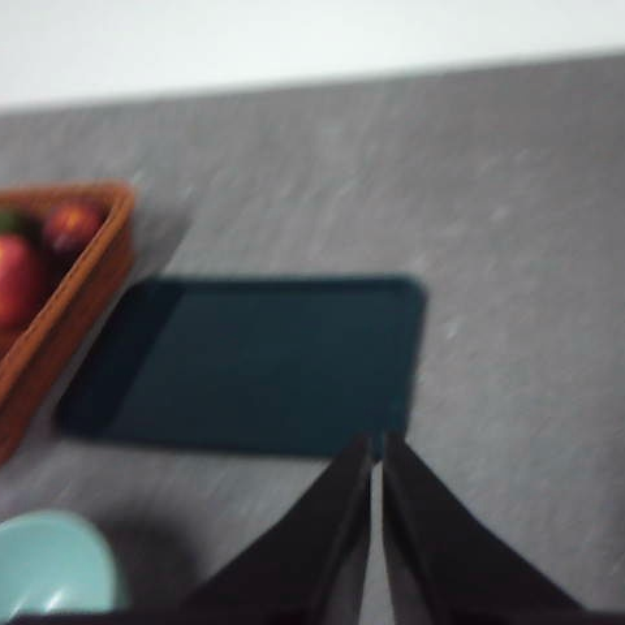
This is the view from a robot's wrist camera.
Looking down the gripper's axis, the fingertips are behind the flat dark rectangular plate at (248, 366) by 291mm.
The side offset from the fingertips to the flat dark rectangular plate at (248, 366) works out to 94mm left.
